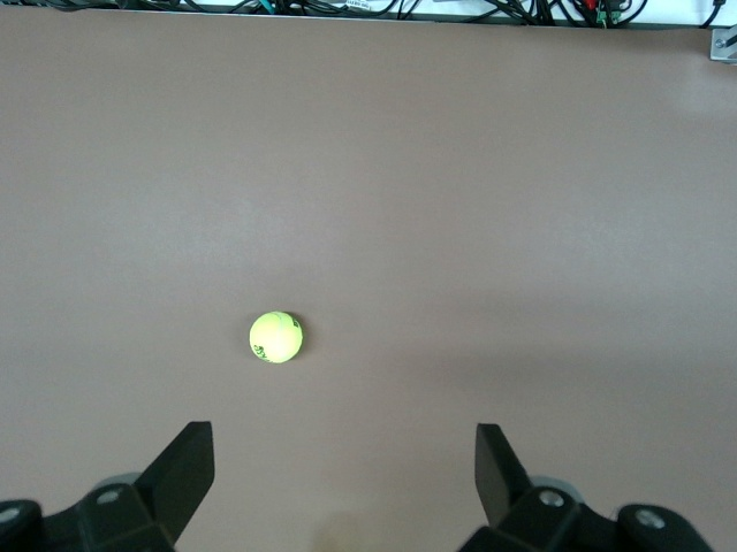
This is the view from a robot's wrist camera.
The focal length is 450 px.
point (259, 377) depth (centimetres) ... 63.3
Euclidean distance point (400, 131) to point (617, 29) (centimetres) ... 33.5
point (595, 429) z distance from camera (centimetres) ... 63.8
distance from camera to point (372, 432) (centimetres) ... 63.7
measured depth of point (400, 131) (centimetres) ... 61.8
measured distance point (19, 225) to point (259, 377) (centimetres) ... 39.9
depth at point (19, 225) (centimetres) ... 62.1
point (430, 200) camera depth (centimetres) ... 62.3
